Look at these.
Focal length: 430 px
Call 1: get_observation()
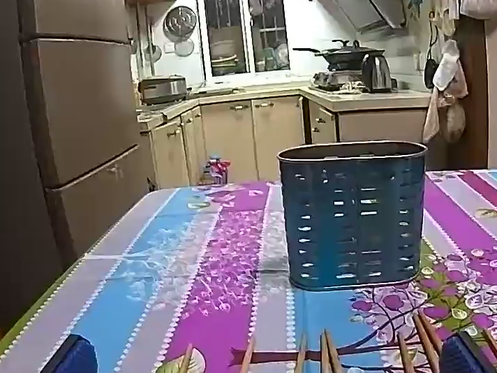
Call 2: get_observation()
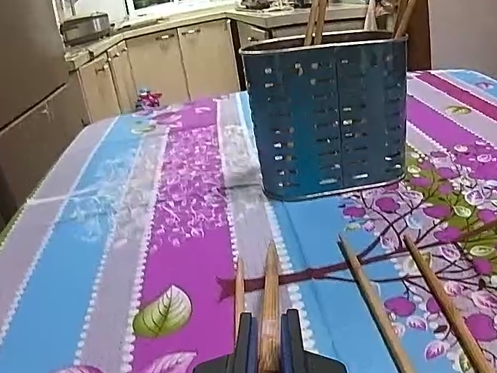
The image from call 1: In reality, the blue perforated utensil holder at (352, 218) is 147mm wide.
